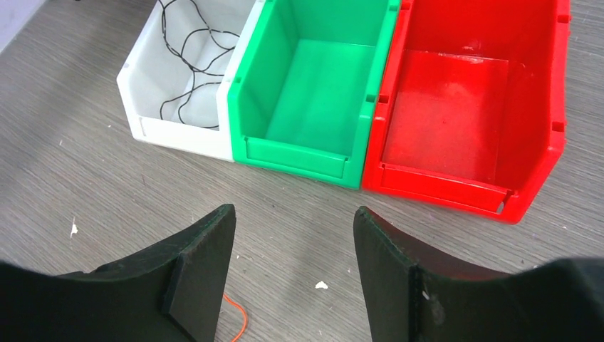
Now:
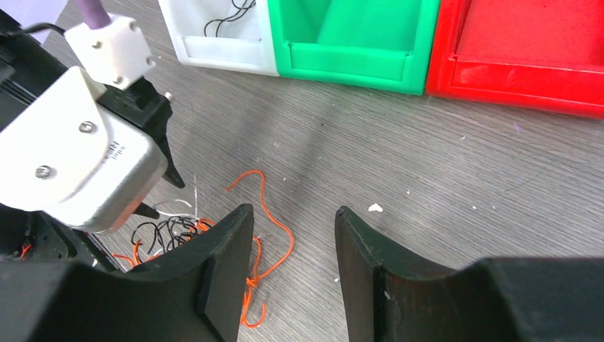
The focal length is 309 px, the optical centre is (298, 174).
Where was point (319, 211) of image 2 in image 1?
[271, 288]
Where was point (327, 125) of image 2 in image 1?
[278, 207]
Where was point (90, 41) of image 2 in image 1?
moved
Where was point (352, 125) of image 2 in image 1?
[300, 207]
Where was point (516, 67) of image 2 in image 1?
[427, 177]
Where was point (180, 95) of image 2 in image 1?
[131, 167]
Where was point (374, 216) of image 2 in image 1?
[320, 293]
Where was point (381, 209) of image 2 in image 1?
[326, 287]
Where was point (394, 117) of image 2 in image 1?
[335, 203]
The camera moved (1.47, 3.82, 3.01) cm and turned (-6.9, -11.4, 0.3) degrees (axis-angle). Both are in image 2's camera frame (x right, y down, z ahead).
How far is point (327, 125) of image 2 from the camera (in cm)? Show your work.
In image 1: (278, 207)
Lens distortion: small
Corrected for the turn = (278, 207) rotated by (6.9, 11.4, -0.3) degrees = (340, 170)
Parallax in y = 170 − 125 = 45 px
Pixels from centre = 170 − 174 = -4 px
Depth = (focal length × move down − pixels from centre × move ahead) / parallax = (309 × 3.82 − (-4) × 3.01) / 45 = (1180.38 − (-12.04)) / 45 = 1192.42 / 45 = 26.5 cm
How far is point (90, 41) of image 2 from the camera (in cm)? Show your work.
In image 1: it moved, so can't triangulate
Estimated depth ≈ 13.0 cm
